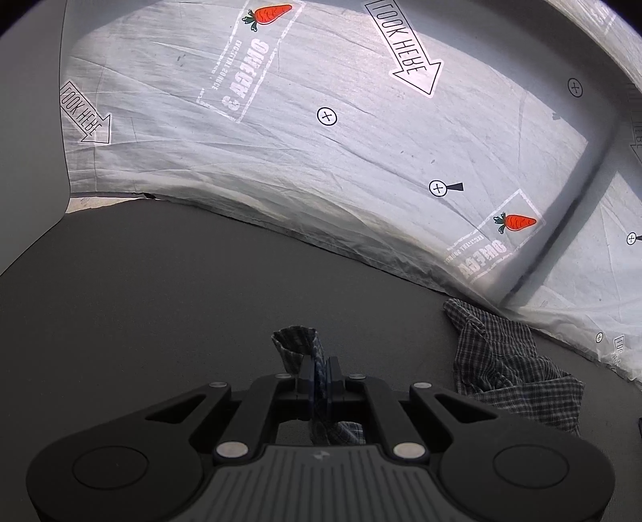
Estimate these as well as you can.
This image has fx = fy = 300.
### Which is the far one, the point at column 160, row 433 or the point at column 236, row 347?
the point at column 236, row 347

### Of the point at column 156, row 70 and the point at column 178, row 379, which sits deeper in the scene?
the point at column 156, row 70

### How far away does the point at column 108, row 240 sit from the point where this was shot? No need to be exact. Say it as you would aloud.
thirty-four centimetres

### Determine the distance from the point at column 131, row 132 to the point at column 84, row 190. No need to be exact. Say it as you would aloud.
thirteen centimetres

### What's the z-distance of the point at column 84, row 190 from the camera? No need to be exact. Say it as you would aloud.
thirty-seven centimetres

